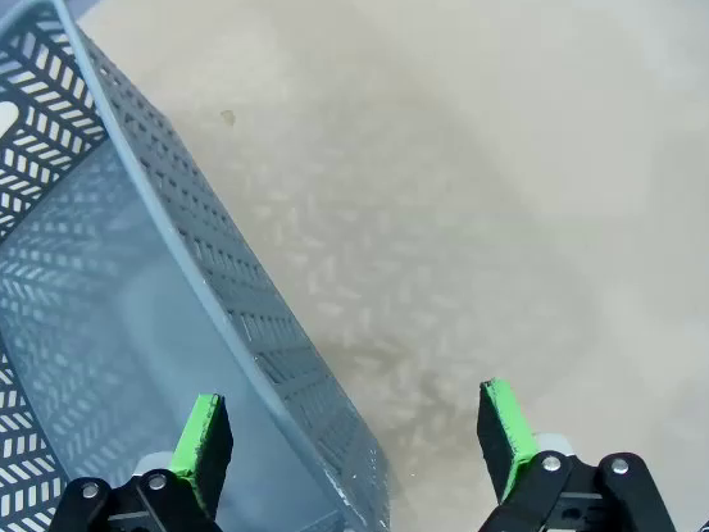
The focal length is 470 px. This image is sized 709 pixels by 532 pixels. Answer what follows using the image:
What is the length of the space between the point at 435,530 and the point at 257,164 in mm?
237

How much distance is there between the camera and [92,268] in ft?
0.885

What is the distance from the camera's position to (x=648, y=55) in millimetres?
246

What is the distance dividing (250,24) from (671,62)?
29.2 cm

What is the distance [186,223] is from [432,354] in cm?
14.8

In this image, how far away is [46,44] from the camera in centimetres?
18.7

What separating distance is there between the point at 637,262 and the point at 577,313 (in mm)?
49

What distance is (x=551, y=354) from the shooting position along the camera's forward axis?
9.26 inches

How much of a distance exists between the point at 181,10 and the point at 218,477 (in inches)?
12.48

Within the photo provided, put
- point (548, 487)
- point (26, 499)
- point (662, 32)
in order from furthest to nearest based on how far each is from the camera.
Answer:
1. point (662, 32)
2. point (26, 499)
3. point (548, 487)

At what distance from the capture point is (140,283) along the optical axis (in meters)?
0.265

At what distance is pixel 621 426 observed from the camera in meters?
0.225

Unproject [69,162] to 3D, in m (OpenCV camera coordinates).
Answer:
(-0.195, -0.071, 0.272)

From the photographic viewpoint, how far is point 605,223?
0.785 feet

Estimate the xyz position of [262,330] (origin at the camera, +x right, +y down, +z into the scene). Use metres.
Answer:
(-0.032, 0.022, 0.159)

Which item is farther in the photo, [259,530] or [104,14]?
[104,14]

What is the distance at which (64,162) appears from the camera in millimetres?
269

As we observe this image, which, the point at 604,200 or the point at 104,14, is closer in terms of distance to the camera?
the point at 604,200

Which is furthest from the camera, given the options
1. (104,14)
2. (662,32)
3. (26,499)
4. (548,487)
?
(104,14)

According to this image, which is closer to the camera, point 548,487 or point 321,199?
point 548,487

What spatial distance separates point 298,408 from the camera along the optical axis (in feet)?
0.441

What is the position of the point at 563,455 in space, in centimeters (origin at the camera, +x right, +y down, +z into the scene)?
(4.7, 4.2, 9.1)

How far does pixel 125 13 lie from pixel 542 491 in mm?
395
